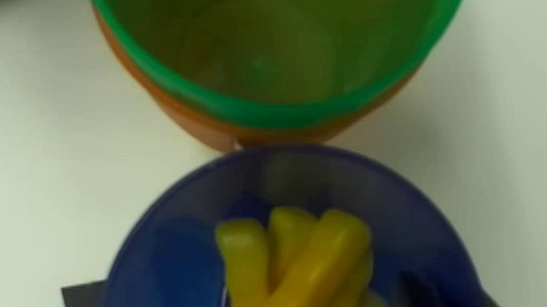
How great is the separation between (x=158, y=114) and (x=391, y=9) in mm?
84

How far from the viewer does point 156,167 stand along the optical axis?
8.81 inches

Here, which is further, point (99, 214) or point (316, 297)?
point (99, 214)

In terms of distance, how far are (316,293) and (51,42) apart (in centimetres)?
12.7

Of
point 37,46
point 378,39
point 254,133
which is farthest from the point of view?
point 37,46

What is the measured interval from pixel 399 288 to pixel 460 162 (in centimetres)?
8.0

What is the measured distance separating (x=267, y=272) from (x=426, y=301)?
3.8 centimetres

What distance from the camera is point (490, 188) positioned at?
0.740ft

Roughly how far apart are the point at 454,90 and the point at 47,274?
14.0 centimetres

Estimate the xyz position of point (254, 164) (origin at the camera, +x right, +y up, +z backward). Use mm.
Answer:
(-4, -3, -163)

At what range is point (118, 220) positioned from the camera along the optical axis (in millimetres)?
219

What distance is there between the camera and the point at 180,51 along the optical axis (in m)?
0.22

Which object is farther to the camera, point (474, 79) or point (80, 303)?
point (474, 79)

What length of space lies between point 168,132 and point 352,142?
0.06 m

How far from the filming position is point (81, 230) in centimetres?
21.8

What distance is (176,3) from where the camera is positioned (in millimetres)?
204

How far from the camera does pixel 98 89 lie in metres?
0.23

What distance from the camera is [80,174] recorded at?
222 mm

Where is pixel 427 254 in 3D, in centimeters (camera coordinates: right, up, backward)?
(3.6, -2.4, -16.3)

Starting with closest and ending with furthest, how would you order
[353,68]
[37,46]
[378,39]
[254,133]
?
[254,133], [378,39], [353,68], [37,46]

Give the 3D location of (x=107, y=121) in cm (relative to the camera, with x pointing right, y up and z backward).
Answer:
(-5.2, 1.0, -22.7)

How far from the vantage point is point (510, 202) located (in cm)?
22.5
